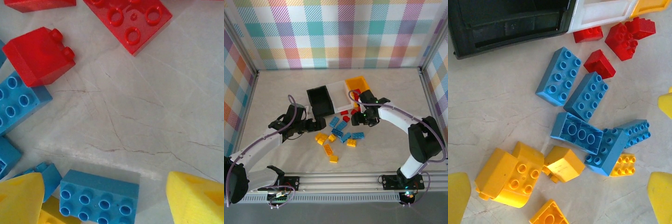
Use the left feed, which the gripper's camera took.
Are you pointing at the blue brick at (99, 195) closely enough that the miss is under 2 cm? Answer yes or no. no
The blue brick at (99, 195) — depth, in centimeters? Along the camera's viewing axis, the blue brick at (99, 195) is 14.1 cm out.
